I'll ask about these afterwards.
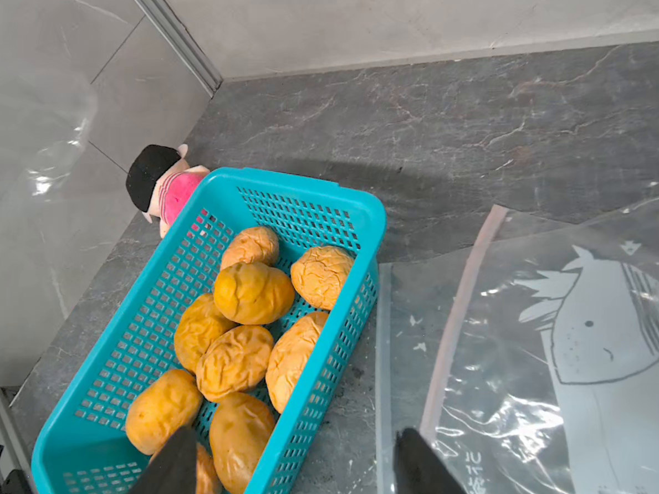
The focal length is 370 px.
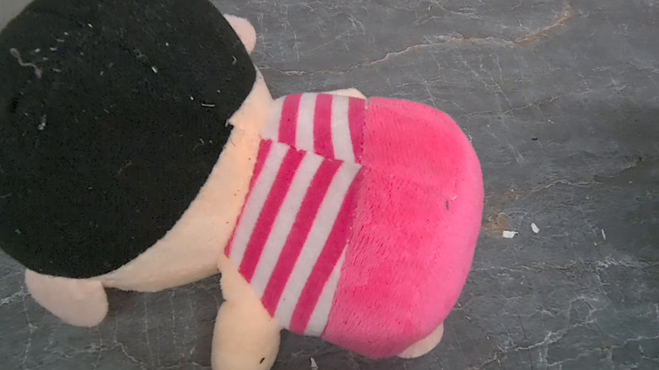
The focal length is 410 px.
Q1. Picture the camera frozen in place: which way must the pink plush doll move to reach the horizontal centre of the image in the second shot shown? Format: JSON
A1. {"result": "right"}

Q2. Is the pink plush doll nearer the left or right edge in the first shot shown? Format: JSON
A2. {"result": "left"}

